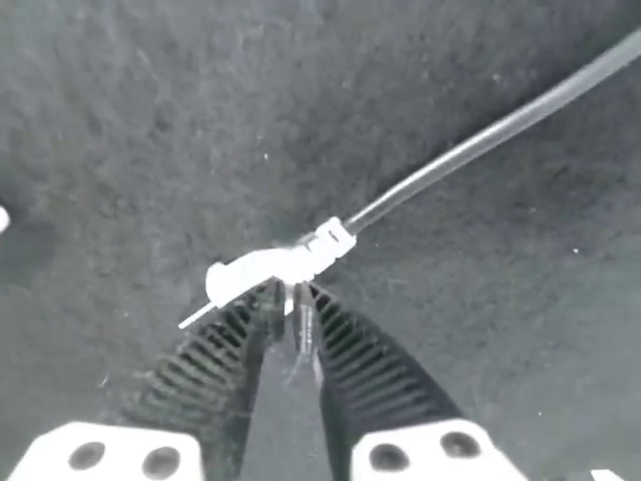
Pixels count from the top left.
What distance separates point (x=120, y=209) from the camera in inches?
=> ~4.4 inches.
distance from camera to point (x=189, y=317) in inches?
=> ~5.3 inches.
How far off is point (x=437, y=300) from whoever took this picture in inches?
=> ~5.3 inches.
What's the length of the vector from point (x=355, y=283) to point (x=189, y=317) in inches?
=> ~2.0 inches.
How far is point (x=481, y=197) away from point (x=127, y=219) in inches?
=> ~3.5 inches.
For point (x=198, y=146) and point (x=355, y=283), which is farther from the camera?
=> Point (x=355, y=283).
